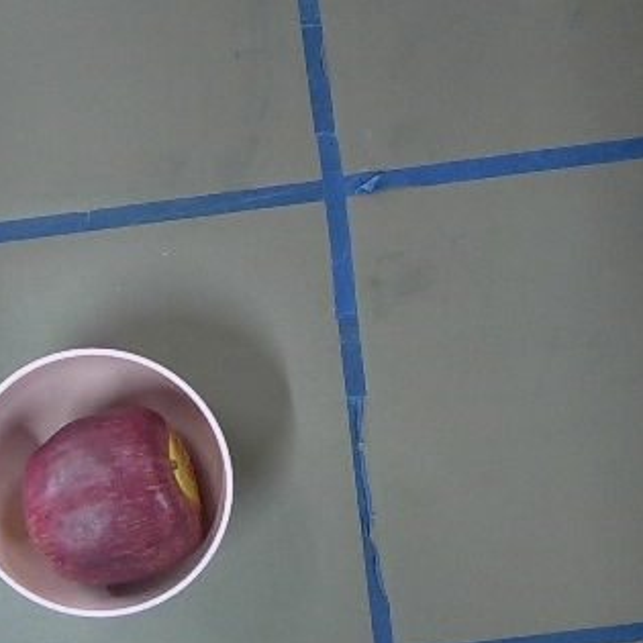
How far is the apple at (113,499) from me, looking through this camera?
396 mm
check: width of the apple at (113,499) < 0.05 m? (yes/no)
no
